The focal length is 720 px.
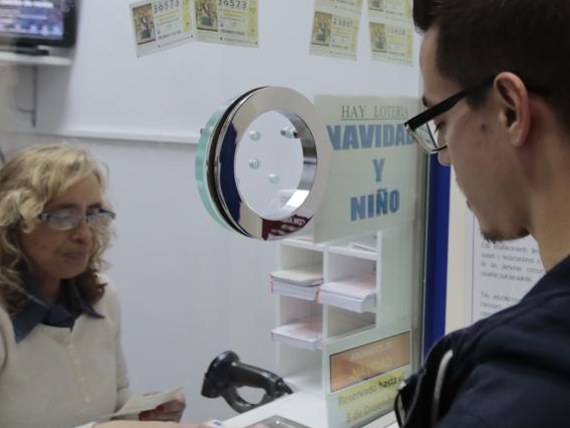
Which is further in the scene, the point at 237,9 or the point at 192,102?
the point at 192,102

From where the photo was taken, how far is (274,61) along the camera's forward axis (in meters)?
1.48

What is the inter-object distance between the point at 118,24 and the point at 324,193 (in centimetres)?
82

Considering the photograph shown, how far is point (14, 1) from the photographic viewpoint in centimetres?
196

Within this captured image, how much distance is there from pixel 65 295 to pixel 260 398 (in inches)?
20.7

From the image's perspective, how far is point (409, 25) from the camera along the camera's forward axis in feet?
5.19

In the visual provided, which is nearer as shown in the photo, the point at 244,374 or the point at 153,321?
the point at 244,374

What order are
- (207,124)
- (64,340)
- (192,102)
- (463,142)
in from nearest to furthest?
(463,142), (207,124), (64,340), (192,102)

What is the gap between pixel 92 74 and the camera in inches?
76.7

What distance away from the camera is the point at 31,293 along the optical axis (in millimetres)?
1518

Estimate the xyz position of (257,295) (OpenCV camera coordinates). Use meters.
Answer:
(-0.08, 0.24, 2.08)

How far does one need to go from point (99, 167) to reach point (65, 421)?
1.82 feet

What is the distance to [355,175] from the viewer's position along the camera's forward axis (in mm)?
1438

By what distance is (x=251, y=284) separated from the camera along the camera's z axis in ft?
6.85

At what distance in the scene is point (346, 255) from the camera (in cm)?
163

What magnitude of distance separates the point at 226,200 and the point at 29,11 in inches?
43.4

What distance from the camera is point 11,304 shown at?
1485 mm

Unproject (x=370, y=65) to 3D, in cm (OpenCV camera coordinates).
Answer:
(18, -31, 152)

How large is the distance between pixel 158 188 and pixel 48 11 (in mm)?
550

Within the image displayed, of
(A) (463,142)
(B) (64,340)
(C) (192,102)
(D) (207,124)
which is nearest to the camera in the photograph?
(A) (463,142)

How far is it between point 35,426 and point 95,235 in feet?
1.37

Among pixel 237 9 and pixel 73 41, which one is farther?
pixel 73 41

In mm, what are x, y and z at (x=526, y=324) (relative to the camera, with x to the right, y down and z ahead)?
(199, 91, 578)
